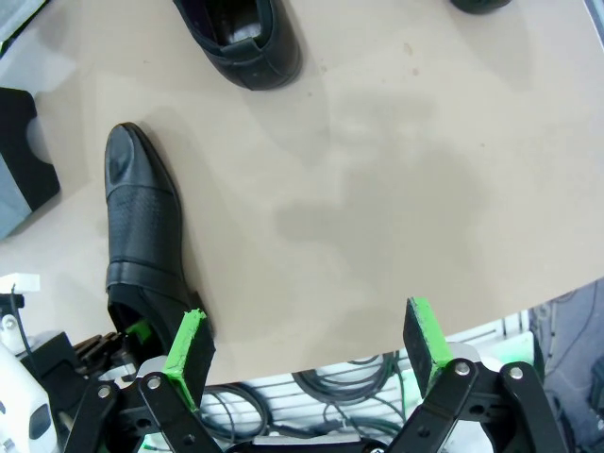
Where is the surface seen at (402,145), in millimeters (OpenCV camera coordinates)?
(90, -81, 290)

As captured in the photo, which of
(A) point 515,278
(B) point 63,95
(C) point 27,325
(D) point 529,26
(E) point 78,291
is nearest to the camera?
(D) point 529,26

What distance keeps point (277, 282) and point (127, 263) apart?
152 millimetres

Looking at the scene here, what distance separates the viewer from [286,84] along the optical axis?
29.3cm

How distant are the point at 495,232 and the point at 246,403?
0.54 metres

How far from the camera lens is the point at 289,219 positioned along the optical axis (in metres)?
0.33

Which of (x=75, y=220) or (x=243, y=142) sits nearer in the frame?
(x=243, y=142)

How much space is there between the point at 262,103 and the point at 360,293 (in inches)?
8.17

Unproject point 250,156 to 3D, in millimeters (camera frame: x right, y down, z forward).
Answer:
(-49, -77, 319)

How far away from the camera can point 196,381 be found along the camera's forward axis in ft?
0.35

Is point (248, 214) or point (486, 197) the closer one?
point (486, 197)

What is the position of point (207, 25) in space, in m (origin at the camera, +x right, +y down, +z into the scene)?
(-0.073, -0.163, 0.222)

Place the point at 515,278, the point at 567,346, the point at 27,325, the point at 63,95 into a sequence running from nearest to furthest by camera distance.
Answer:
the point at 515,278, the point at 63,95, the point at 27,325, the point at 567,346

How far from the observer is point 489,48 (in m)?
0.25

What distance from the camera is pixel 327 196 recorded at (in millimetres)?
316

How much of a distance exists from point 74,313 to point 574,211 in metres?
0.67

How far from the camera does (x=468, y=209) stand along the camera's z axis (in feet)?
0.96

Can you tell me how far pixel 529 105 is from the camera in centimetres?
25.3

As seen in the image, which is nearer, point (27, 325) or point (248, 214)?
point (248, 214)

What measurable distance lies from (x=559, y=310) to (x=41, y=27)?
182.5 centimetres

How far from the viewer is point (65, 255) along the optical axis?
1.332 feet

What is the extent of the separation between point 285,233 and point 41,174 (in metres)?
0.33

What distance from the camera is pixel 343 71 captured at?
280mm
